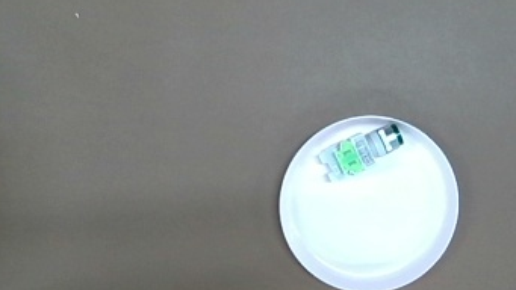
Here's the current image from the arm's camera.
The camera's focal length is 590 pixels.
The pink plate: how wide, in inches? Tell me briefly.
=> Edge to edge, the pink plate spans 7.4 inches.
What is the distance between the pink plate seen at [377, 236] and the green-middled switch seen at [360, 154], measured point to point, in inches? Reply in plain English.
=> Straight-line distance, the pink plate to the green-middled switch: 3.7 inches.
In this picture, how far from the camera is the pink plate, in inches? Answer in a sentence.
=> The estimated depth of the pink plate from the camera is 24.4 inches.
Find the depth of the green-middled switch. (in inches) Tell me briefly.
=> The depth of the green-middled switch is 22.9 inches.
